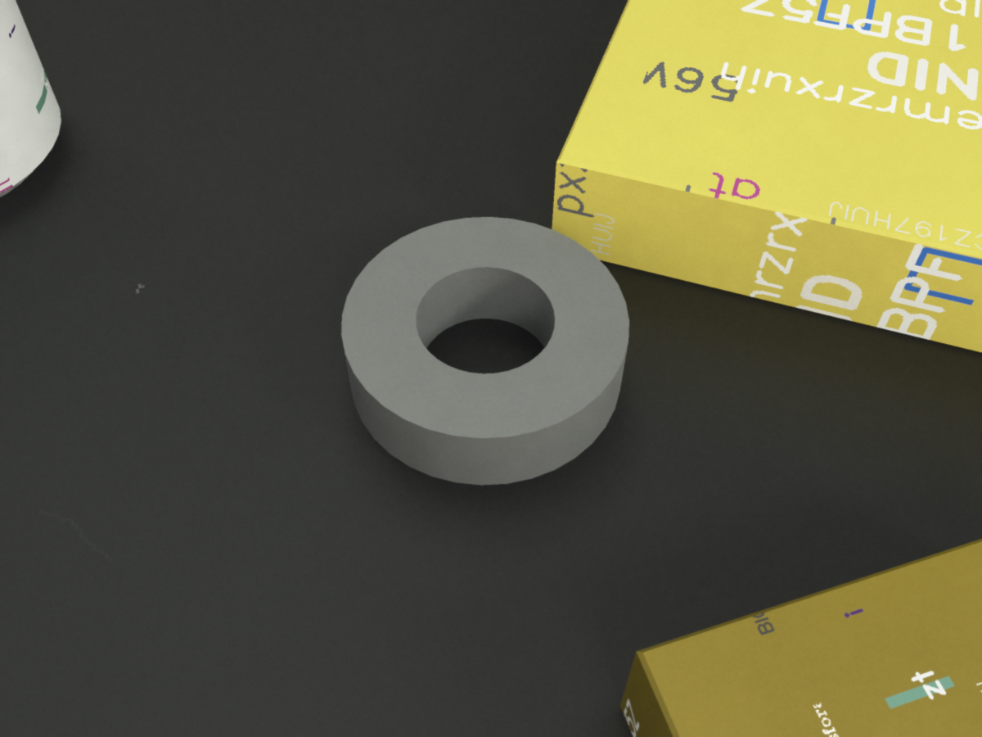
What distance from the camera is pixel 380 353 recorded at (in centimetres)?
23.0

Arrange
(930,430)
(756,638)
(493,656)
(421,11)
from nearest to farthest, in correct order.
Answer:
1. (756,638)
2. (493,656)
3. (930,430)
4. (421,11)

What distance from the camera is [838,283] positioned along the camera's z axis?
9.92 inches

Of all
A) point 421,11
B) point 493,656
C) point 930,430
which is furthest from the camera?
point 421,11

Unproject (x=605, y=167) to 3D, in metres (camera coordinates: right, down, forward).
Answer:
(0.028, -0.049, 0.249)

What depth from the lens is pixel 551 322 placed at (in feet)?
0.796

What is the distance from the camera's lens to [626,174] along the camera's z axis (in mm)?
248

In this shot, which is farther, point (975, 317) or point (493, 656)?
point (975, 317)

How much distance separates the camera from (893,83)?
0.269 meters

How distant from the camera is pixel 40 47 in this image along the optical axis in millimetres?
330

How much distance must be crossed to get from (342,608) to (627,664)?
5.9 centimetres

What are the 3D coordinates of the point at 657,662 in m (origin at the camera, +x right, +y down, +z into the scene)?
(0.029, 0.050, 0.177)

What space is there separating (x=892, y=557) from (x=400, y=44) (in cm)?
21.5

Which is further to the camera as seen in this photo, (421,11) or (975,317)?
(421,11)

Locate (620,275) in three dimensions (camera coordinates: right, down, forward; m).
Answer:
(0.034, -0.024, 0.270)

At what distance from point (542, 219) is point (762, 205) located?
0.065 meters

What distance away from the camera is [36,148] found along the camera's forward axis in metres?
0.284

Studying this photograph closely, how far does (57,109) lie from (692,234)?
18.5 cm

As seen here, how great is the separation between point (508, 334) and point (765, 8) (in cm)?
12.2

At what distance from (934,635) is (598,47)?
0.216 m

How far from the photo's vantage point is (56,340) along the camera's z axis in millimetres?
257

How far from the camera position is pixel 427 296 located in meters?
0.243
